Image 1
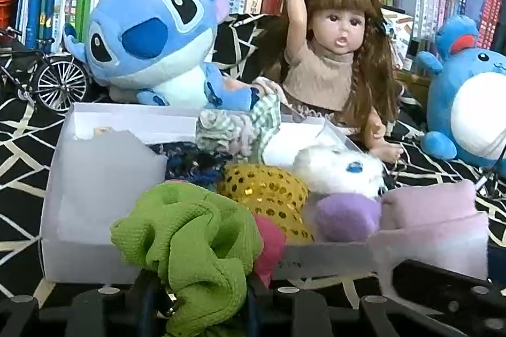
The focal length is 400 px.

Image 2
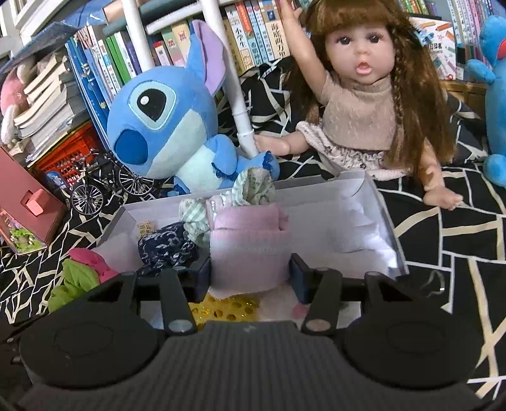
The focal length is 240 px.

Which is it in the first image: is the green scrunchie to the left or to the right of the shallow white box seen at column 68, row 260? right
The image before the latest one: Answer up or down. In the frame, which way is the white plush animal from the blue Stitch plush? down
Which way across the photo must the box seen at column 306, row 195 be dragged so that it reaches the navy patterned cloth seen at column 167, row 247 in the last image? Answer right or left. left
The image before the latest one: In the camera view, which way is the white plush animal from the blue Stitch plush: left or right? right
